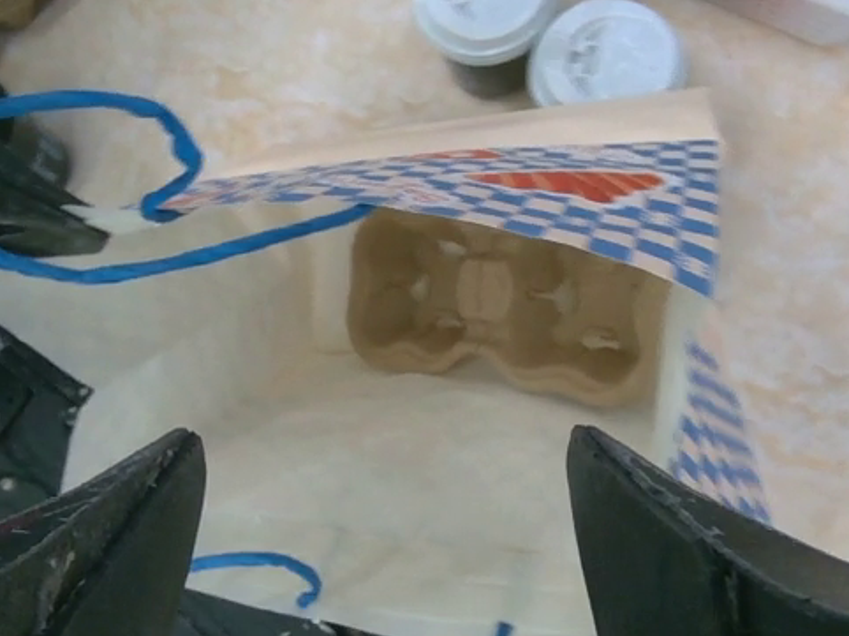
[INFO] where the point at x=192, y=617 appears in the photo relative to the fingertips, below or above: Below.
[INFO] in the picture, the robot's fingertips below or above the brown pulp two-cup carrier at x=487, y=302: Below.
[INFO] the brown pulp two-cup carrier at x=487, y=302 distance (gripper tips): 33 centimeters.
